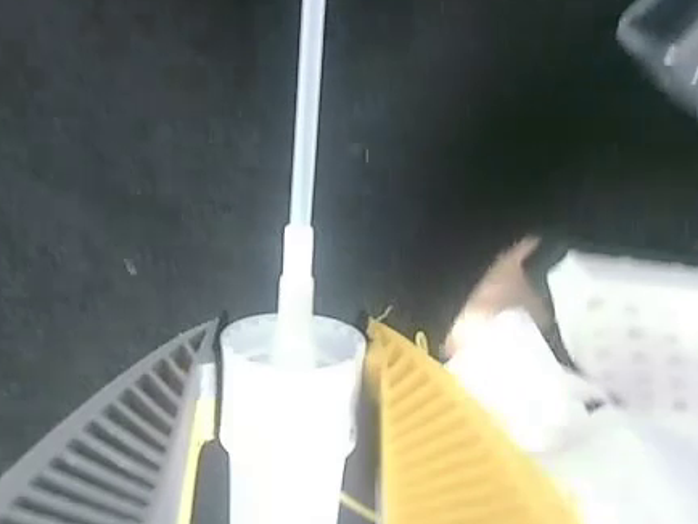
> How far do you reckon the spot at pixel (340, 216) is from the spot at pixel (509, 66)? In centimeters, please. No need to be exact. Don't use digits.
six centimetres
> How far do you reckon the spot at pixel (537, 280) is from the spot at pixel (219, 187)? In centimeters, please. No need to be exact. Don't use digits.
nine centimetres
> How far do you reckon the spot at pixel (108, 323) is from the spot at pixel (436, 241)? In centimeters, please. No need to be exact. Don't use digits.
nine centimetres
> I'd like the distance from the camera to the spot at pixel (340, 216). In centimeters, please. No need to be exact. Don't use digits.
nineteen centimetres
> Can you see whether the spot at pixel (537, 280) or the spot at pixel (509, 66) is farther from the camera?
the spot at pixel (537, 280)
